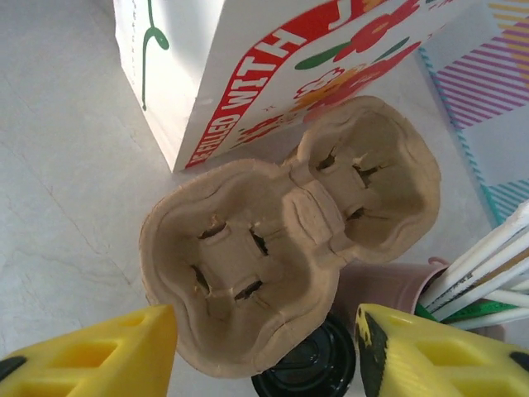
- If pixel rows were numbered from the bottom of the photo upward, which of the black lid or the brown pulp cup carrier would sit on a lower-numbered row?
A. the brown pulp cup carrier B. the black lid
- B
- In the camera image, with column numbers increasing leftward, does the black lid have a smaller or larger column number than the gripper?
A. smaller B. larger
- A
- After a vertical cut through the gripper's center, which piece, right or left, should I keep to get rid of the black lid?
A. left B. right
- A
